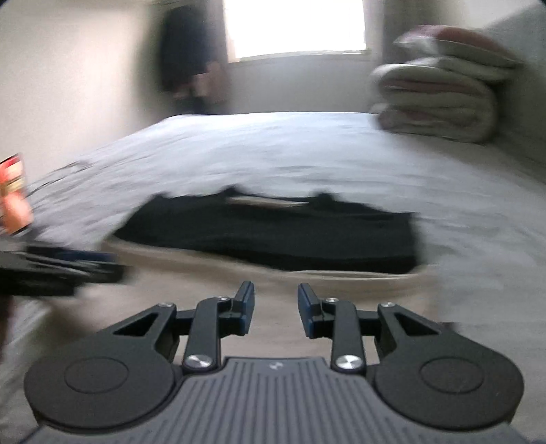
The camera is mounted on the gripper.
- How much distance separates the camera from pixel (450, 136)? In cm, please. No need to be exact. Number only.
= 73
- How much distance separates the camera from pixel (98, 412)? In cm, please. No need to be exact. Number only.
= 3
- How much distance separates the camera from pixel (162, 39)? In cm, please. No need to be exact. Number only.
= 192
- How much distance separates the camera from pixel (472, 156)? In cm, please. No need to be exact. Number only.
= 54
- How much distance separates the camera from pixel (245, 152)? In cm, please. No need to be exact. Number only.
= 66
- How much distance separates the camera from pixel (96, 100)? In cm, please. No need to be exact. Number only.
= 155
